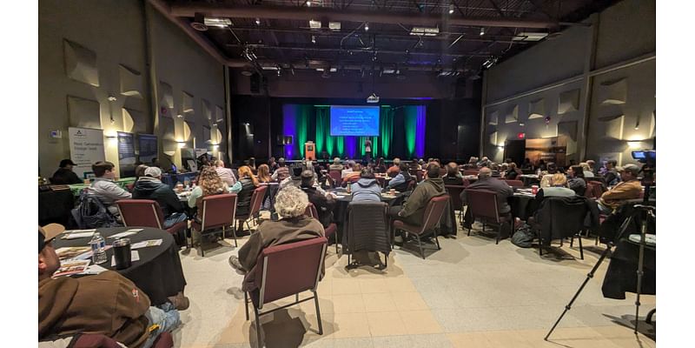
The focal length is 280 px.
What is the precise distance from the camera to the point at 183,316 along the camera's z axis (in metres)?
2.51

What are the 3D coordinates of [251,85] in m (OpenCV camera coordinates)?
(-4.19, -3.85, 12.27)

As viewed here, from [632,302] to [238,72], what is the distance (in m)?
15.2

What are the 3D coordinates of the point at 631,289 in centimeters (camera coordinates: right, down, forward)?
(215, 87, 214)

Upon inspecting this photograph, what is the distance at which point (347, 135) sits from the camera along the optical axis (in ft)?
50.0

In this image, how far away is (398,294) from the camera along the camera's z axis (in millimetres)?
2920

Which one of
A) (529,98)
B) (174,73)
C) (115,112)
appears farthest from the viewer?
(529,98)

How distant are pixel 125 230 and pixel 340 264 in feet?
7.63

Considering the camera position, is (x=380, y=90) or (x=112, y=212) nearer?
(x=112, y=212)

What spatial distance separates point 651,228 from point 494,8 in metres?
7.97

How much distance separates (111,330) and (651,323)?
3.83 m

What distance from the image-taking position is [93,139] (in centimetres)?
600

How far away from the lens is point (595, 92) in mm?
8805

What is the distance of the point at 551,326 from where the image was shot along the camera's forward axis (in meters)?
2.37

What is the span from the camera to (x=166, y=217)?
12.6 ft

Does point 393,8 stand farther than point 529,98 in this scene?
No

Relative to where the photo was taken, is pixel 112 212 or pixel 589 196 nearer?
pixel 112 212

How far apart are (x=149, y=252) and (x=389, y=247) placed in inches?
97.8

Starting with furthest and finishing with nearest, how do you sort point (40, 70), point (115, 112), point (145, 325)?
1. point (115, 112)
2. point (40, 70)
3. point (145, 325)

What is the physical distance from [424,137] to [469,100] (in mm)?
2960

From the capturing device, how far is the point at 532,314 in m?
2.55

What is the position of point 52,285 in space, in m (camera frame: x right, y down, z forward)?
(-1.09, 0.41, 1.04)

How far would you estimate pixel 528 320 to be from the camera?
246cm
